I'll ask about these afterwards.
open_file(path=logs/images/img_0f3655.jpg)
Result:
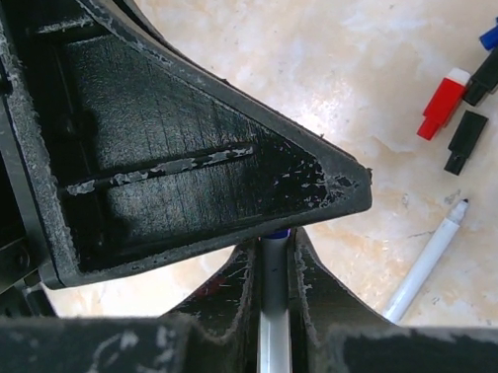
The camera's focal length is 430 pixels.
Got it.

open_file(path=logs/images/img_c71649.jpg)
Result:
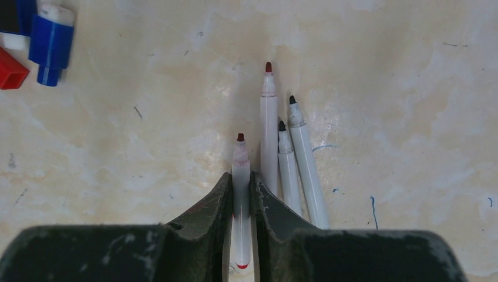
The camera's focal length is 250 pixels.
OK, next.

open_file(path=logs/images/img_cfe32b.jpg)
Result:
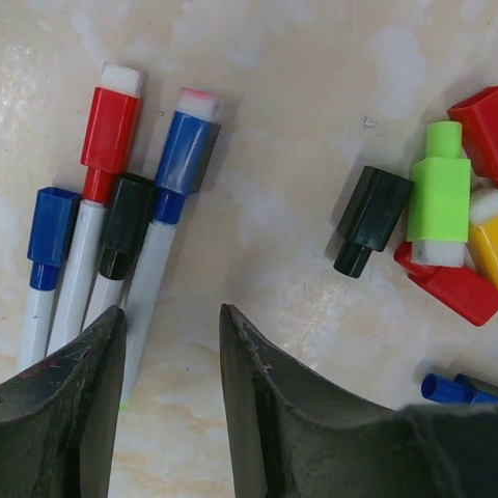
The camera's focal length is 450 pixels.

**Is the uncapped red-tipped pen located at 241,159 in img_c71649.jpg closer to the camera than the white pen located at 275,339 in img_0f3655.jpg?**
No

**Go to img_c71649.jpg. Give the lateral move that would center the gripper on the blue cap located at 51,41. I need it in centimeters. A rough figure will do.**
left: 9

